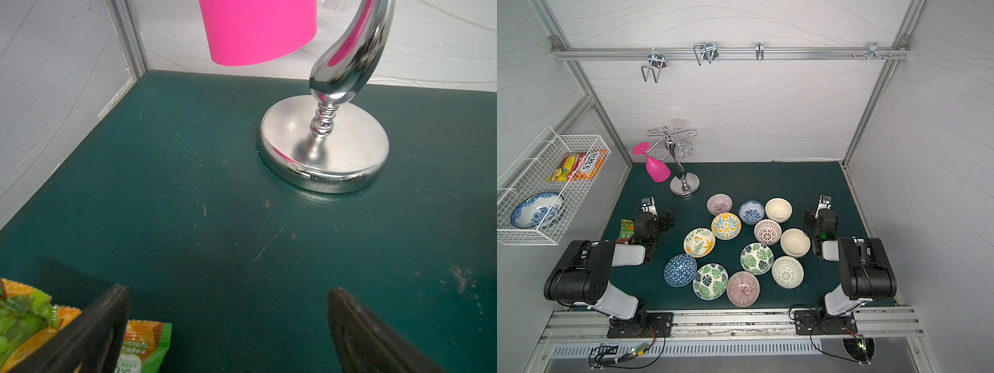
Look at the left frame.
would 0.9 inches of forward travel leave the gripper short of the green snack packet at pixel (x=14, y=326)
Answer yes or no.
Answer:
No
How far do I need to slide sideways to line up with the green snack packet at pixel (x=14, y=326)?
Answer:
Left: 129 millimetres
